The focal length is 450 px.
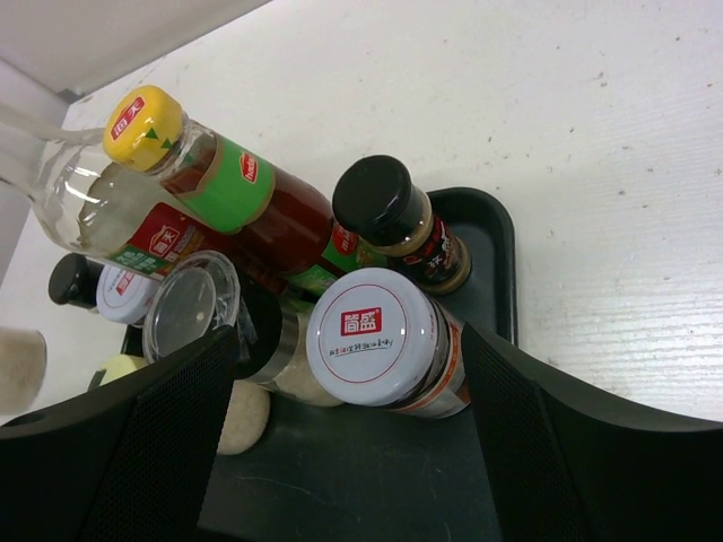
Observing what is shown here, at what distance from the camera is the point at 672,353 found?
0.218m

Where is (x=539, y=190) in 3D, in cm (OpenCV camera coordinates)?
(11.1, -5.4, 28.1)

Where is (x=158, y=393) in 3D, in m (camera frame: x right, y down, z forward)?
(-0.043, 0.025, 0.092)

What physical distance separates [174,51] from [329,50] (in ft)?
0.972

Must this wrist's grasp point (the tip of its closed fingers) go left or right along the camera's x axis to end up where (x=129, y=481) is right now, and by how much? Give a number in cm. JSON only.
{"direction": "left", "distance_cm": 3.8}

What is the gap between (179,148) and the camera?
172mm

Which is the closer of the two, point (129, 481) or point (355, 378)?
point (129, 481)

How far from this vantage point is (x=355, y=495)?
0.272 m

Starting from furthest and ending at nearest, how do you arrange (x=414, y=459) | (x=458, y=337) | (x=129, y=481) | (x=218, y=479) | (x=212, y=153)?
(x=218, y=479) > (x=414, y=459) > (x=458, y=337) > (x=212, y=153) > (x=129, y=481)

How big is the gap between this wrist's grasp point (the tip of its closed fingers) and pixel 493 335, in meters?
0.047

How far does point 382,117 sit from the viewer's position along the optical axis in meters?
0.368

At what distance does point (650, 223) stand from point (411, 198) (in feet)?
0.463

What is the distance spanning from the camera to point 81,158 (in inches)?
7.83

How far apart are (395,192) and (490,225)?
0.101 meters

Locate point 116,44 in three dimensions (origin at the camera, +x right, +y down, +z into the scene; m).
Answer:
(-0.375, -0.351, 0.668)

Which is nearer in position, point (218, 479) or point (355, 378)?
point (355, 378)

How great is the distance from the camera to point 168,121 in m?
0.166

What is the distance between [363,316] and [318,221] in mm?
63

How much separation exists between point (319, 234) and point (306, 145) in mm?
195

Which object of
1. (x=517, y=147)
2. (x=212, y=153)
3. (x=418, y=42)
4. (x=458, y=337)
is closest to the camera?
(x=212, y=153)

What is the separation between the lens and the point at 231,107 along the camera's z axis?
19.11 inches

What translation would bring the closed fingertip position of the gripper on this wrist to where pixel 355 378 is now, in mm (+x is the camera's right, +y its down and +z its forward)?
(1, 25, 40)

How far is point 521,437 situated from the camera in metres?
0.093

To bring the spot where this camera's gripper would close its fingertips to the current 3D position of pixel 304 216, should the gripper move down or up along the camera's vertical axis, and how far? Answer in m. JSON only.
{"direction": "up", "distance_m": 0.049}

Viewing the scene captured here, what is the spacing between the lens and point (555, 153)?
28.4cm

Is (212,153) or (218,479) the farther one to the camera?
(218,479)

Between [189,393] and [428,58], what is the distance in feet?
1.132
